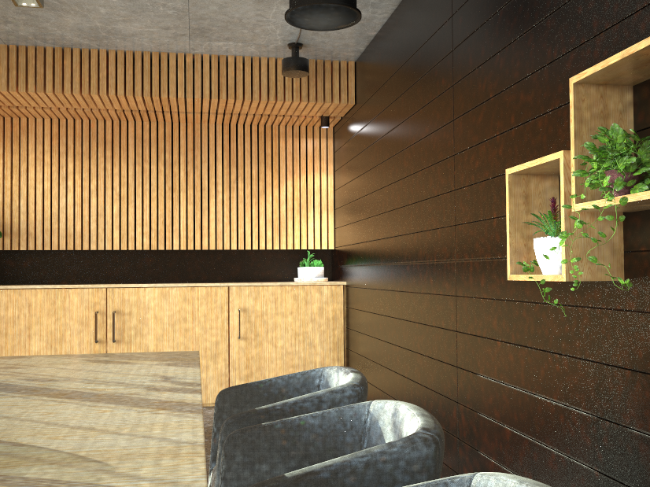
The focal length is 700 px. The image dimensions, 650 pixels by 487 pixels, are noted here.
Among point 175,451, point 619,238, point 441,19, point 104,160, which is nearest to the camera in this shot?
point 175,451

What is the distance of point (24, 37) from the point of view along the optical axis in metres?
6.25

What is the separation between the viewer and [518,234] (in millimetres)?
3071

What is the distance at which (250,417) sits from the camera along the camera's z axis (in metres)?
2.65

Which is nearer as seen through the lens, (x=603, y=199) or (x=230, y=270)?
(x=603, y=199)

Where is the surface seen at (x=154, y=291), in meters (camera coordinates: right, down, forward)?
(-1.74, 0.49, 7.11)

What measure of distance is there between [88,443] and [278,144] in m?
6.42

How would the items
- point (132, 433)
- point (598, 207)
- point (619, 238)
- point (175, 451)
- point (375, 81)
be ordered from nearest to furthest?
point (175, 451) → point (132, 433) → point (598, 207) → point (619, 238) → point (375, 81)

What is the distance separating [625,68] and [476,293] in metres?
1.87

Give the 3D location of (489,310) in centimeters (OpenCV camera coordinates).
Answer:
(91, 37, 384)

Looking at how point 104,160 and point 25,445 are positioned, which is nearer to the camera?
point 25,445

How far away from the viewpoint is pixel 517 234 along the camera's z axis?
10.1 ft

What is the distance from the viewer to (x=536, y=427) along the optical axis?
3.32 metres

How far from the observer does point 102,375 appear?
3.04 meters

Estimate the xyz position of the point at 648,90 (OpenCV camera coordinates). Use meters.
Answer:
(1.16, -0.55, 2.51)

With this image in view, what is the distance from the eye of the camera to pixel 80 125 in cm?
763

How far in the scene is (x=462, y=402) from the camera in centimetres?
423

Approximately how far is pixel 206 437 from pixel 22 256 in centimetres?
332

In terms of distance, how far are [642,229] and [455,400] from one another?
2.12 meters

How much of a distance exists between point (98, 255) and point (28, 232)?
763 millimetres

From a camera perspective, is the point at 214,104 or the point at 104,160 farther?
the point at 104,160

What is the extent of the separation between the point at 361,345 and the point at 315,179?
7.26ft

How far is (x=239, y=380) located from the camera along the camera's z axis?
23.7 feet
